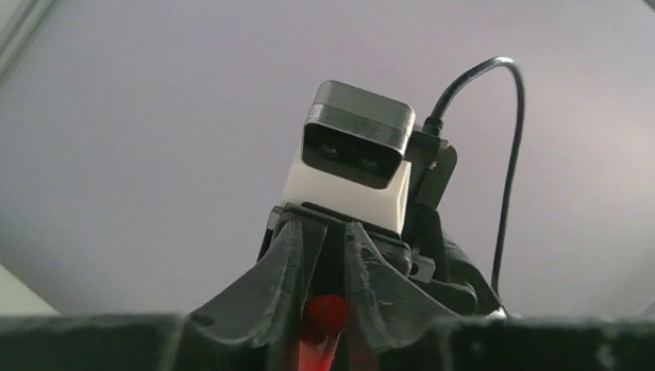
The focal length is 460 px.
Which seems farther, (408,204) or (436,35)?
(436,35)

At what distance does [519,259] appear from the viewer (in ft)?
2.352

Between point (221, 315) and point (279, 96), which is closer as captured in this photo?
point (221, 315)

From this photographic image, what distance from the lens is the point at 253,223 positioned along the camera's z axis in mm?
734

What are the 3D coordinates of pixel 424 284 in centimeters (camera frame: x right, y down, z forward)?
(4.5, 4.6, 21.2)

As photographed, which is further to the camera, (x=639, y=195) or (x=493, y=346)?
(x=639, y=195)

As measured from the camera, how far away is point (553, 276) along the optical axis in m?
0.718

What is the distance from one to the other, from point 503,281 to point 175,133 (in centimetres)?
56.8

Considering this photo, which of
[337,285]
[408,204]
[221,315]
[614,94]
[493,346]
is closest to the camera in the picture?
[493,346]

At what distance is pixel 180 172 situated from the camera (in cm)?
72.7

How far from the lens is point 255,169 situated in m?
0.719

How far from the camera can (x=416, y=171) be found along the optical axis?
0.273m

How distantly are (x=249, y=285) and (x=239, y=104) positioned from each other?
63.8cm

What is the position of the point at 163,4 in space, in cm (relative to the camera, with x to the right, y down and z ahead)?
(-24.9, -27.4, 68.3)

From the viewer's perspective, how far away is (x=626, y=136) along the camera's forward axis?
67.3 cm

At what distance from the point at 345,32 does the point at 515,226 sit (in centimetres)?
39.6

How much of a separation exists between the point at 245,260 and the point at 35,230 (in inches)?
13.95

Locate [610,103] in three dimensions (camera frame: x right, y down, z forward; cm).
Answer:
(41.9, -12.1, 66.6)

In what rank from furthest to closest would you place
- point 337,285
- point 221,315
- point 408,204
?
point 408,204, point 337,285, point 221,315

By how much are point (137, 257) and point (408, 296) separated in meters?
0.751

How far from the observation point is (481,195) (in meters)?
0.698

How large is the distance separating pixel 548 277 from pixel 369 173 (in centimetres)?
63.5

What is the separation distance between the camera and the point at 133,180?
0.733 m
